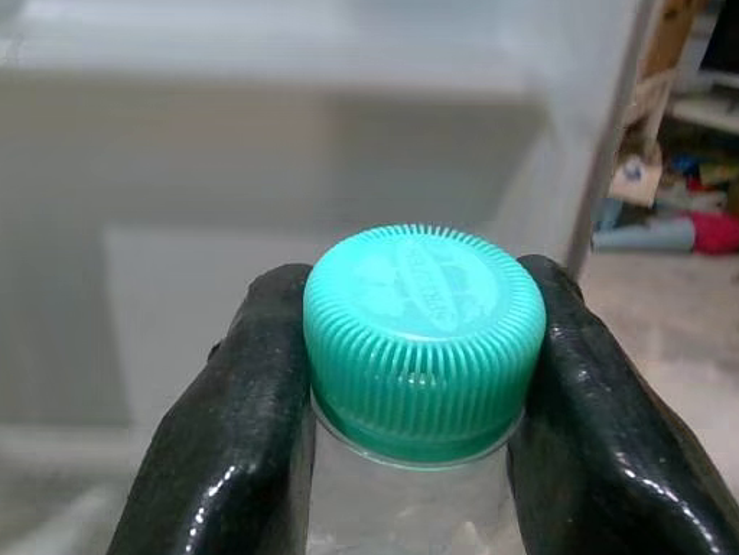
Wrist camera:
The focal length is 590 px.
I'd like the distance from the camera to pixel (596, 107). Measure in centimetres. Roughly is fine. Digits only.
24
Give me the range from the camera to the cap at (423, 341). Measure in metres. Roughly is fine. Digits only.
0.07
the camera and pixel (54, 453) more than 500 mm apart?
No
